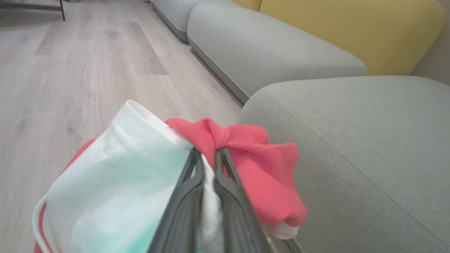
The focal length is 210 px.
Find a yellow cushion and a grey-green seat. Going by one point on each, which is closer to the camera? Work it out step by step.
Yellow cushion: at (382, 20), depth ≈ 94.5 cm
Grey-green seat: at (387, 131), depth ≈ 43.2 cm
Compare the depths: 43.2 < 94.5
Closer to the camera: grey-green seat
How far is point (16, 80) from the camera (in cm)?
94.5
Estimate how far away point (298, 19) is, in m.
1.36
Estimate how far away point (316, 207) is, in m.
0.40
